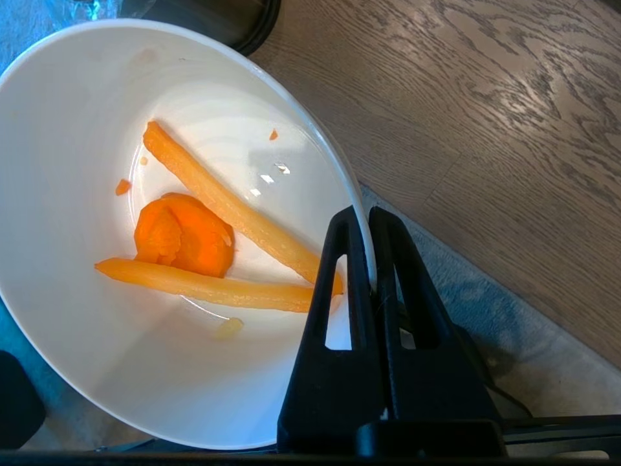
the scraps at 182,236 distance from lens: 15 cm
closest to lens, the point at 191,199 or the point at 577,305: the point at 191,199
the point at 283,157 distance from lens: 14 cm
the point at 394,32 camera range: 68 cm
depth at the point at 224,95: 13 cm
